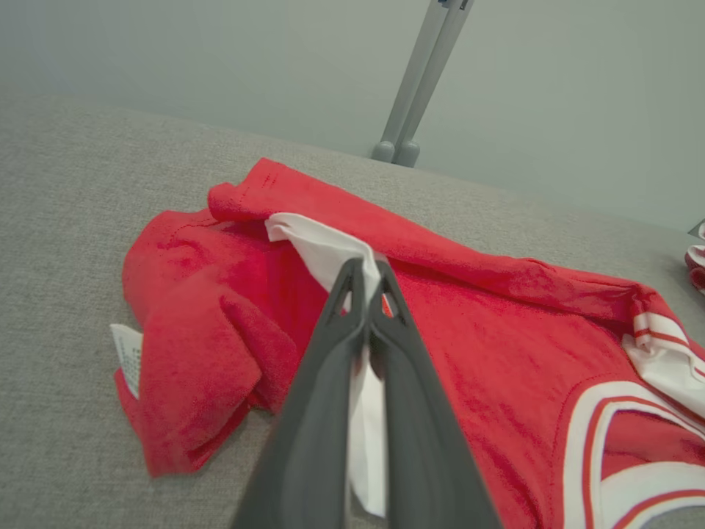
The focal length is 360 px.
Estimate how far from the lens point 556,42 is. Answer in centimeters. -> 54.0
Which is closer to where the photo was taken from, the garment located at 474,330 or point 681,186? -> garment located at 474,330
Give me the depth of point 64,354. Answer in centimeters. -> 14.2
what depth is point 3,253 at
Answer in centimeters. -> 16.2
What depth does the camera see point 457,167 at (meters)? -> 0.701
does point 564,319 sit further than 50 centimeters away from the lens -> No
